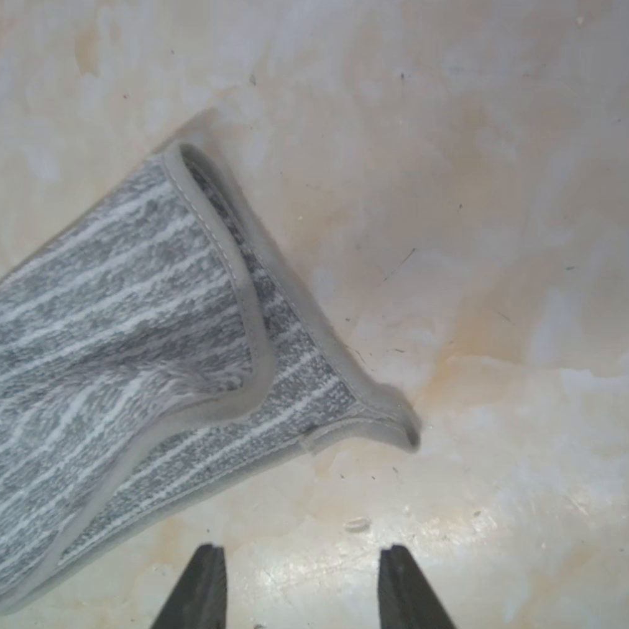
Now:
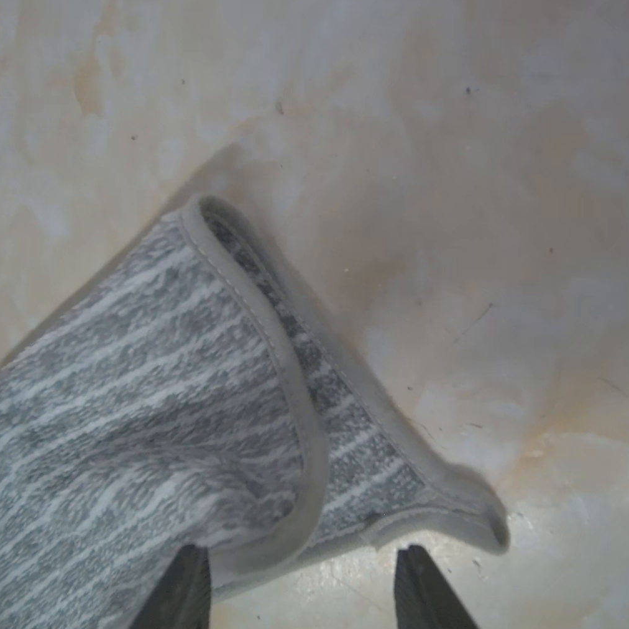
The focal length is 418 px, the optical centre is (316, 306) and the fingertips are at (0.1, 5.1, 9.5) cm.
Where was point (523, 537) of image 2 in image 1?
[432, 442]
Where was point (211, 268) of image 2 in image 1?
[186, 203]
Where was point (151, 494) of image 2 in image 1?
[119, 393]
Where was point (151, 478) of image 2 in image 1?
[121, 379]
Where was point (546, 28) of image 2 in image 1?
[462, 32]
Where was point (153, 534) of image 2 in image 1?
[118, 437]
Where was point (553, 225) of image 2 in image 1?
[463, 186]
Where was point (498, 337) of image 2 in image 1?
[419, 276]
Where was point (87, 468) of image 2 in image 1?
[61, 382]
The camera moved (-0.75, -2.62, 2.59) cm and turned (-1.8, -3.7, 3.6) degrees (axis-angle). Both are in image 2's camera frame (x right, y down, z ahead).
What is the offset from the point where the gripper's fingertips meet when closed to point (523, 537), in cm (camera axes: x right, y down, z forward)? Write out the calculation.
Same point in image 1: (432, 442)
Lens distortion: small
Without the rotation = (432, 442) rotated by (1.8, 3.7, -3.6) degrees = (468, 422)
Parallax in y = 422 - 537 = -115 px
Pixels from centre = 422 - 306 = 116 px
Depth = (focal length * move down - pixels from centre * move ahead) / parallax = (418 * (-2.62) - 116 * 2.59) / (-115) = (-1095.16 - 300.44) / (-115) = -1395.6 / (-115) = 12.1 cm
Right of the camera: about 6.0 cm
Down from the camera: about 6.2 cm
From the fingertips = (right, down, depth) - fingertips = (6.0, 6.2, 12.1) - (0.1, 5.1, 9.5) = (5.9, 1.1, 2.6) cm
If I closed now, would that point be between the fingertips? no
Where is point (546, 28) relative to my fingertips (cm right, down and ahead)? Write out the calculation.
Same point in image 1: (462, 32)
Lens distortion: small
Without the rotation = (462, 32) rotated by (1.8, 3.7, -3.6) degrees = (478, -4)
Parallax in x = 478 - 546 = -68 px
Pixels from centre = 478 - 316 = 162 px
Depth = (focal length * move right - pixels from centre * move ahead) / parallax = (418 * (-0.75) - 162 * 2.59) / (-68) = (-313.5 - 419.58) / (-68) = -733.08 / (-68) = 10.8 cm
Right of the camera: about 5.9 cm
Down from the camera: about -6.7 cm
From the fingertips = (right, down, depth) - fingertips = (5.9, -6.7, 10.8) - (0.1, 5.1, 9.5) = (5.8, -11.8, 1.3) cm
If I closed now, would that point be between the fingertips? no
